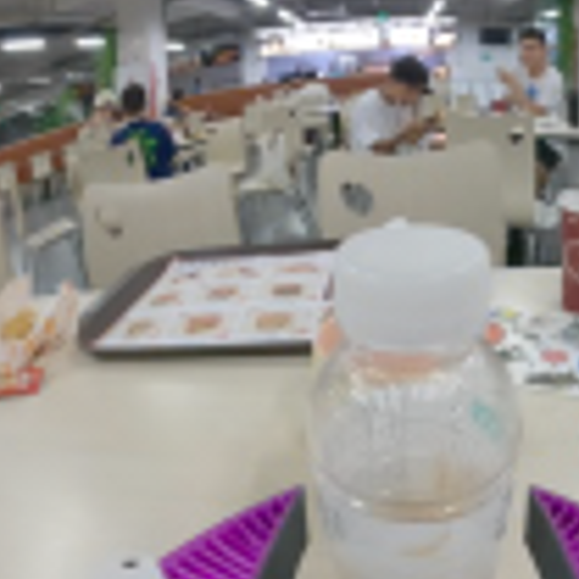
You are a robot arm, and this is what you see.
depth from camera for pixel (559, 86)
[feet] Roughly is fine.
8
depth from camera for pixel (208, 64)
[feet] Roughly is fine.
25
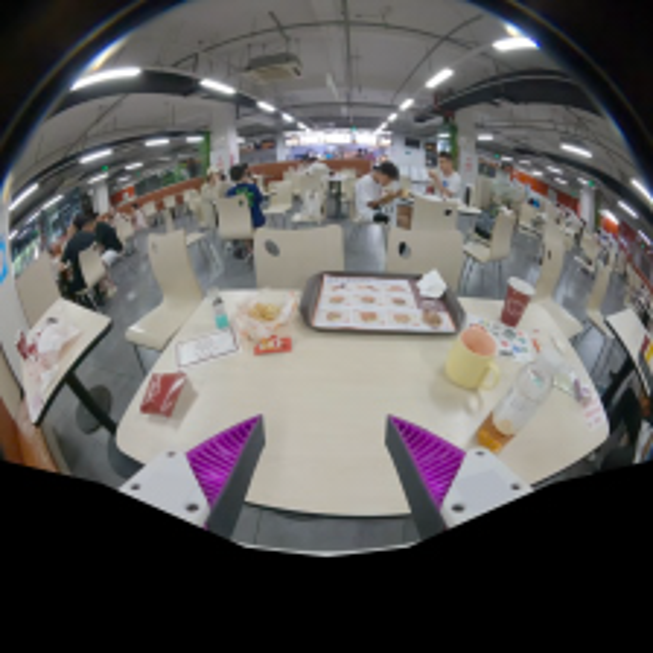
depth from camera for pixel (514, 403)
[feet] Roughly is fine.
1
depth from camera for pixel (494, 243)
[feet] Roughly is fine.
5
